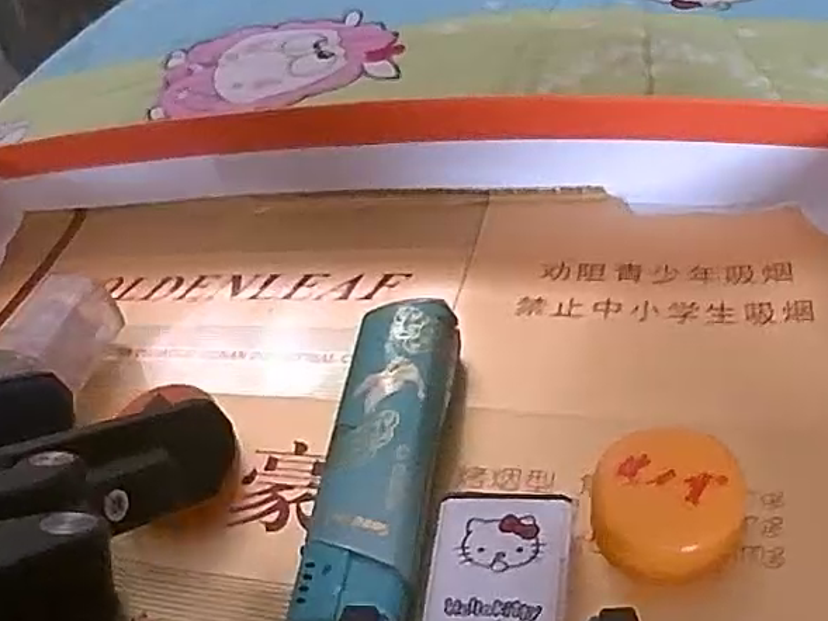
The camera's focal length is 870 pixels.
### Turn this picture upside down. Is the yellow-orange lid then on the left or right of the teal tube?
left

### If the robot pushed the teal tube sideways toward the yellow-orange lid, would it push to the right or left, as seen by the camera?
right

